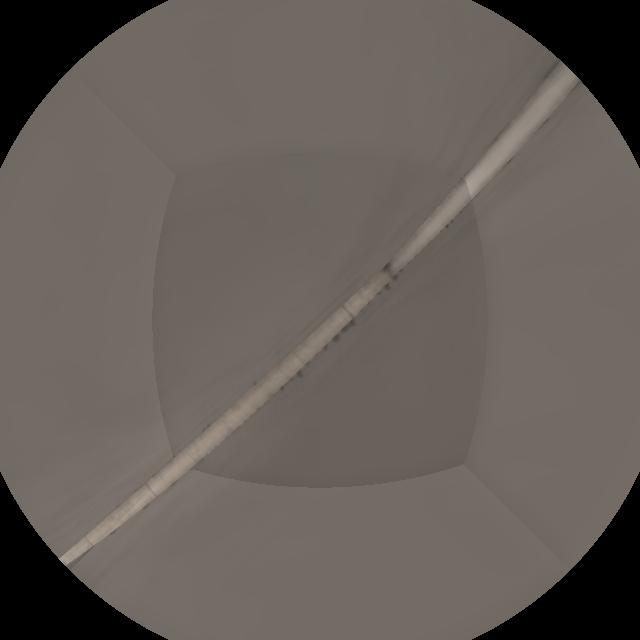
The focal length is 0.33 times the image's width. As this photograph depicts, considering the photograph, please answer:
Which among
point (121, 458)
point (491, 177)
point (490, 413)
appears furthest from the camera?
point (491, 177)

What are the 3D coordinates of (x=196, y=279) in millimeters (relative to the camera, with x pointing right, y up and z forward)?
(-77, 25, 116)

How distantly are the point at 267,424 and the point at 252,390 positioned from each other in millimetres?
1016

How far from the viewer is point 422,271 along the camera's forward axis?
36.3 centimetres

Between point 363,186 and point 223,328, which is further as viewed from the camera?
point 223,328

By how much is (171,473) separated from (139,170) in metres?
1.644

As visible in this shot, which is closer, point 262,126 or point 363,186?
point 262,126

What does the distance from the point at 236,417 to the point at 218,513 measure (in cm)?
124.7

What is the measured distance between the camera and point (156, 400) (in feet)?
0.621

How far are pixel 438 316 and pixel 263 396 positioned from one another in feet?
4.237

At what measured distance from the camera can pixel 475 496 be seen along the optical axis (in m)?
0.021

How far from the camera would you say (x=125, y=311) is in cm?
7.9

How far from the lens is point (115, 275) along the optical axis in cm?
6.1

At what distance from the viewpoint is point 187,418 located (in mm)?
404

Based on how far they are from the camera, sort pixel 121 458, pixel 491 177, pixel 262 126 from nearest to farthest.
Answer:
1. pixel 262 126
2. pixel 121 458
3. pixel 491 177

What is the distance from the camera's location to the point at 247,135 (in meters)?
0.061

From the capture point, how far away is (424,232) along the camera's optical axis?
129.0 cm

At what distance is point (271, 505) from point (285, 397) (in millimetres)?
432

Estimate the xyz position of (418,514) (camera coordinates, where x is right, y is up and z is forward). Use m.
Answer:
(0.020, -0.040, 0.027)

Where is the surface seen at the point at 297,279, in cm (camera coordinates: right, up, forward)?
(-3.0, 5.3, 27.7)

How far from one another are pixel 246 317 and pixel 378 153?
22.1cm

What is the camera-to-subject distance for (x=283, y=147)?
0.263ft

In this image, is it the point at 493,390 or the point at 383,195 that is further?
the point at 383,195
